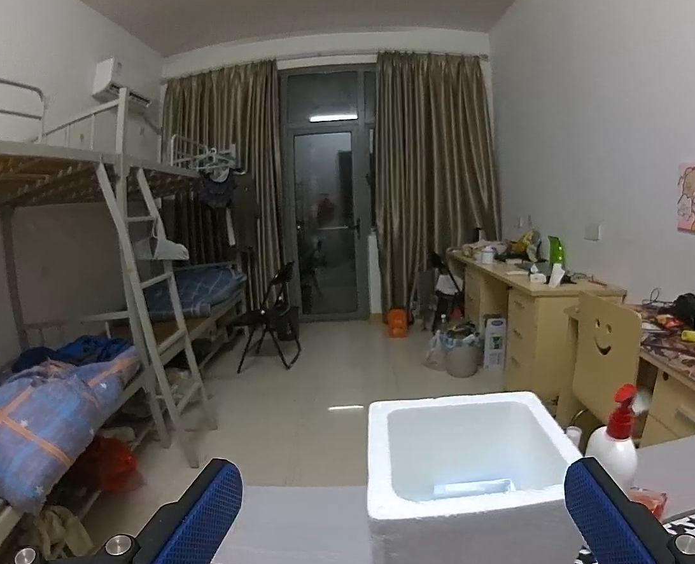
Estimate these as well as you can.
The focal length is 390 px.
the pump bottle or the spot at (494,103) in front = the pump bottle
